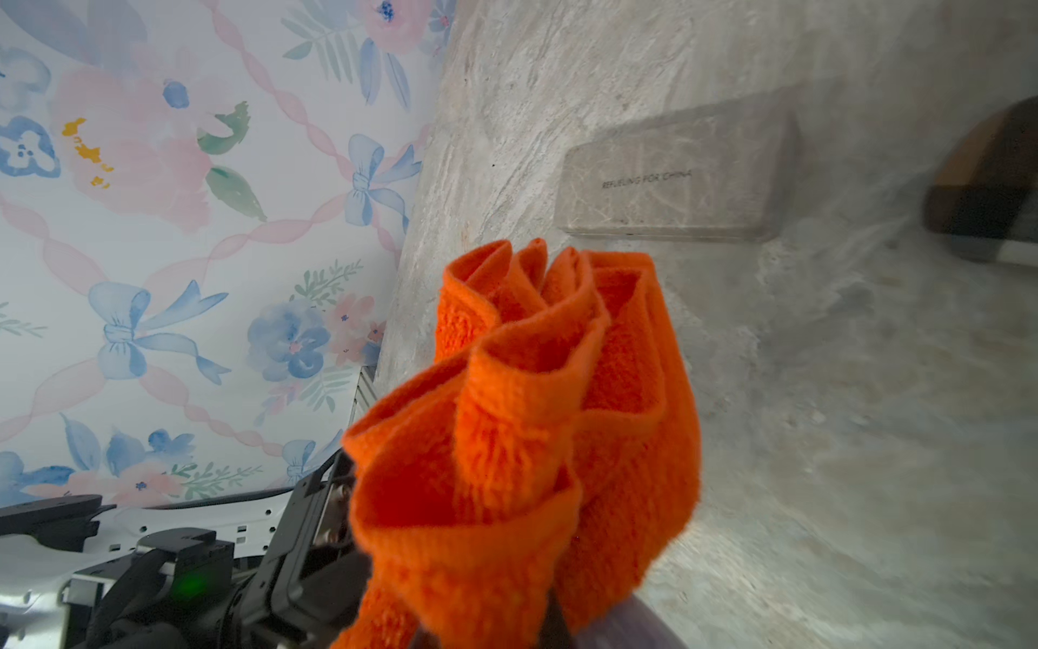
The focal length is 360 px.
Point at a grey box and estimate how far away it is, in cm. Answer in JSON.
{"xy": [697, 177], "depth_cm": 22.6}
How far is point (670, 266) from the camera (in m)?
0.27
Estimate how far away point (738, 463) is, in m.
0.23
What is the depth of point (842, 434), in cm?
19.1
